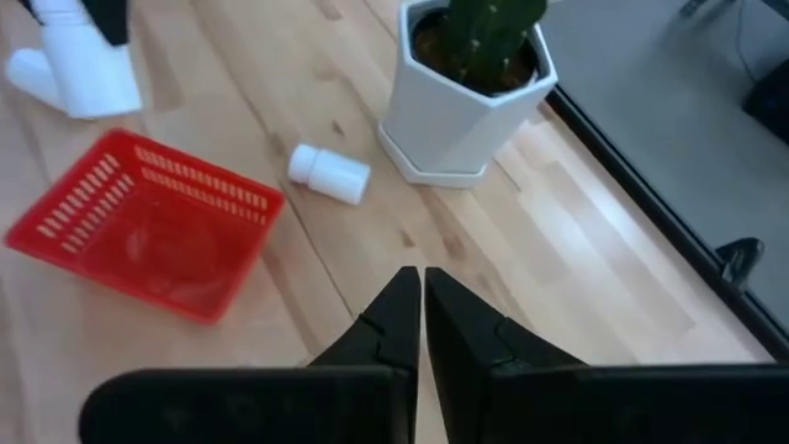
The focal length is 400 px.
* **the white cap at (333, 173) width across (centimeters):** 4
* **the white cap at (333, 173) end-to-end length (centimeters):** 7
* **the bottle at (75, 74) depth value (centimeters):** 23
